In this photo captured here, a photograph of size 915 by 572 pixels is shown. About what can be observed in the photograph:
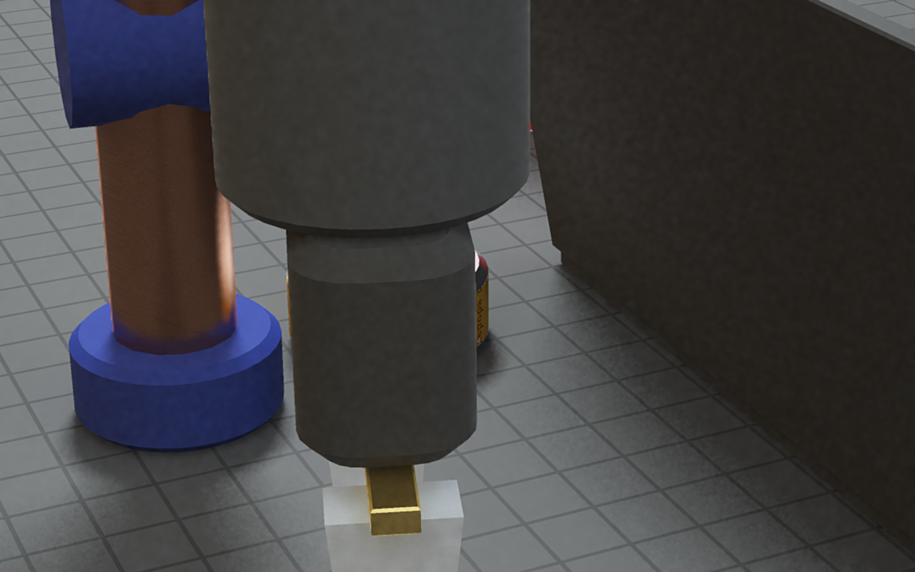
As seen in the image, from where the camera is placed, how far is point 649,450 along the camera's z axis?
772 millimetres

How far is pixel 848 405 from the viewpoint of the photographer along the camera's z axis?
0.708m

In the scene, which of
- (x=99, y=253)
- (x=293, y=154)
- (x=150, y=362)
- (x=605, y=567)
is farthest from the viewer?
(x=99, y=253)

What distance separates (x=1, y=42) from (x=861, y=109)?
73.6 centimetres

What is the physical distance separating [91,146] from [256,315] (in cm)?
30.6

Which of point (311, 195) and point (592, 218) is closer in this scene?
point (311, 195)

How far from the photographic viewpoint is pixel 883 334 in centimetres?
66.5

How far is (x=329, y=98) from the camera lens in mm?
375

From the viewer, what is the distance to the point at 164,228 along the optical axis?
748 mm

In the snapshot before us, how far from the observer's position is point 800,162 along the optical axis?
677 millimetres

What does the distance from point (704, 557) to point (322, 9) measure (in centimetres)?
38.2

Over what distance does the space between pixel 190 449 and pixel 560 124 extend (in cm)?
21.9

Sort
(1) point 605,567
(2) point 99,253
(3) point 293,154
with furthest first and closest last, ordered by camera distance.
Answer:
(2) point 99,253, (1) point 605,567, (3) point 293,154

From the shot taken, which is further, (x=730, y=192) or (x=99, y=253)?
(x=99, y=253)

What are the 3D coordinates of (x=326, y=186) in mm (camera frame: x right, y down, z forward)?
(-25, -19, 382)

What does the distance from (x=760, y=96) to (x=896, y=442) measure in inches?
4.97

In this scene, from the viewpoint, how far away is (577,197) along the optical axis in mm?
880

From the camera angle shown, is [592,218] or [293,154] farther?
[592,218]

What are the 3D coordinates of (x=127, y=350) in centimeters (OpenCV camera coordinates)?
(-12.6, 2.5, 77.3)

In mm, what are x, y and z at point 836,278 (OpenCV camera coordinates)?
(128, -3, 682)

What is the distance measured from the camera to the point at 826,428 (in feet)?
2.399

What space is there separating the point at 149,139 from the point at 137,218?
0.032 meters

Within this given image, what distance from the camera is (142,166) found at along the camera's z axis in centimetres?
73.8
